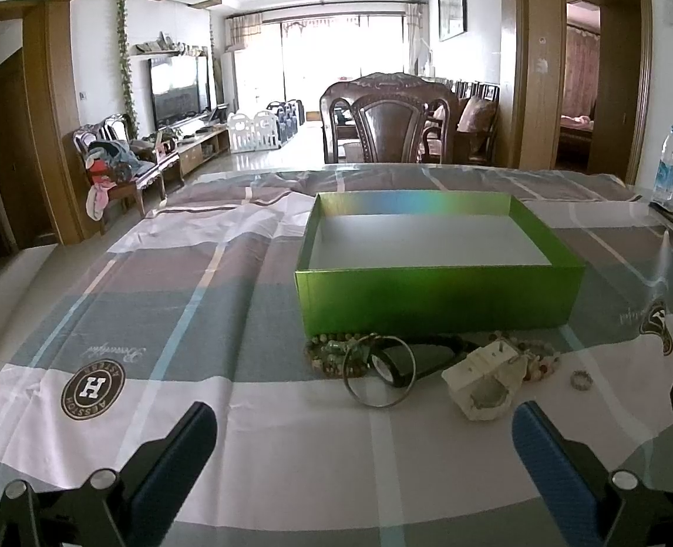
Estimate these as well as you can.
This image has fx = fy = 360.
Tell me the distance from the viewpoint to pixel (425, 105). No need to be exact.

Approximately 106 centimetres.

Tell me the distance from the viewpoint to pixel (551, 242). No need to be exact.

Approximately 36 centimetres.

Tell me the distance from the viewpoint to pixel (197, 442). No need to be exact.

Approximately 9 centimetres.

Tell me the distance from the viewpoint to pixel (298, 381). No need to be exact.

Approximately 30 centimetres.

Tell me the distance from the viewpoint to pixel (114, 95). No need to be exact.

Approximately 294 centimetres.

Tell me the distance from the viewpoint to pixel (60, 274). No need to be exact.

Approximately 222 centimetres.

